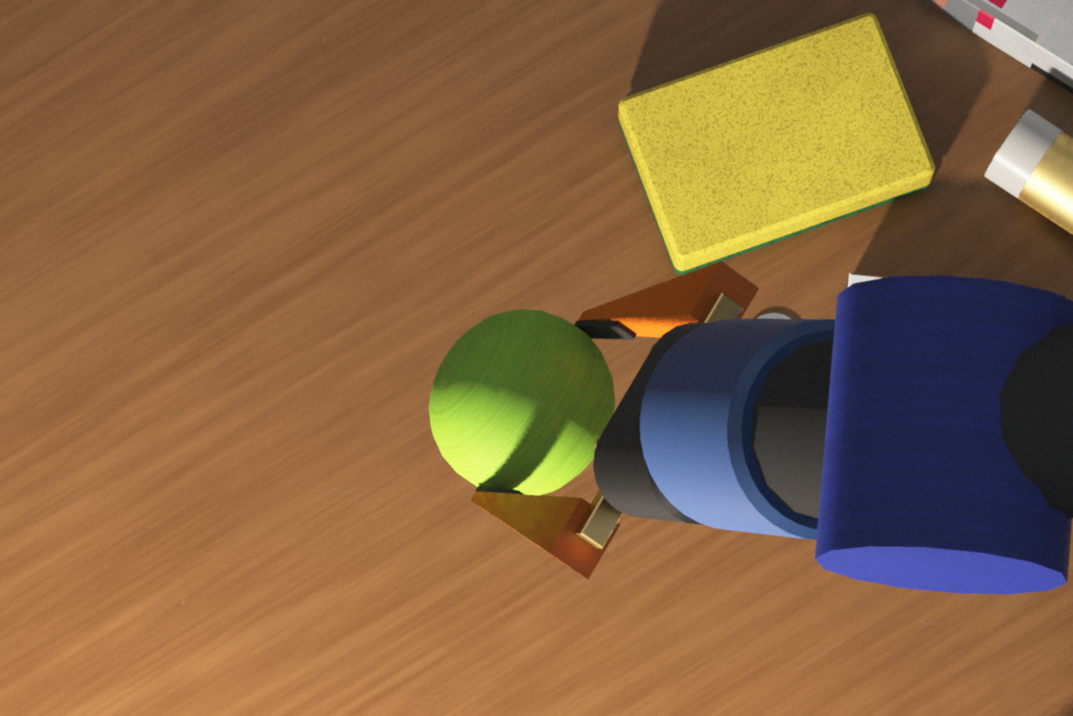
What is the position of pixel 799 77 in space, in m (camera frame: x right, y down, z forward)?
(0.107, -0.115, 1.713)

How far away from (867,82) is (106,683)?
1.290 ft

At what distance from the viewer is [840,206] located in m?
1.70

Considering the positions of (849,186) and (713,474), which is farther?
(849,186)

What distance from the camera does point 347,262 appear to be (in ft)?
5.66

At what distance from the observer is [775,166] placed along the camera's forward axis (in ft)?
5.59

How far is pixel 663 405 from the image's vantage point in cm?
120.1

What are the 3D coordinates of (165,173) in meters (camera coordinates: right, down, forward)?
(-0.153, -0.076, 1.734)

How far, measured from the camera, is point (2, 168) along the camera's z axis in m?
1.74

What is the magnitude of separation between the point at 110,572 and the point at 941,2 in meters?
0.41

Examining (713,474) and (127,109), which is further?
(127,109)

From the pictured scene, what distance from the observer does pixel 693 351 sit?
1.20 m

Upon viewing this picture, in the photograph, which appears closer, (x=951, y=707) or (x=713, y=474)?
(x=713, y=474)

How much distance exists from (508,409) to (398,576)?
369mm

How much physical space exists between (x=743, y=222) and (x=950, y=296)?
622 millimetres

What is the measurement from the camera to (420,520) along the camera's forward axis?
1.70 metres

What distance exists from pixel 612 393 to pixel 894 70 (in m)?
0.40

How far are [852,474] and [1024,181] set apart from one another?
2.090ft

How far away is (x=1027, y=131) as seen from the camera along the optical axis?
1.70 meters

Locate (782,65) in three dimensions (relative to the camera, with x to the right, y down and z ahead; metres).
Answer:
(0.101, -0.119, 1.714)

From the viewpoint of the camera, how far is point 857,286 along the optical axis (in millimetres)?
1098
